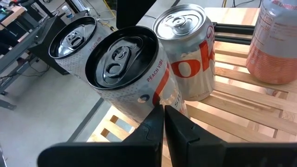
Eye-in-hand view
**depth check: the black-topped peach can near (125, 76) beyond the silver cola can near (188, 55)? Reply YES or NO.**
NO

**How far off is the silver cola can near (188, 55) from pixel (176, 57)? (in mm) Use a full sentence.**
Taking depth into account, pixel (176, 57) and the silver cola can near (188, 55) are 11 millimetres apart.

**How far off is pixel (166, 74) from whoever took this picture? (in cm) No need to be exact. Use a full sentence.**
Seen from the camera, pixel (166, 74) lies at a depth of 11 centimetres.

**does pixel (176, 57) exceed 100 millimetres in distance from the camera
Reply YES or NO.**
YES

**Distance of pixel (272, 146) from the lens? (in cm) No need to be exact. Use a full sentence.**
The z-distance from the camera to pixel (272, 146) is 3 centimetres.

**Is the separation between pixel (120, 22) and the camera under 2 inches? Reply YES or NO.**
NO

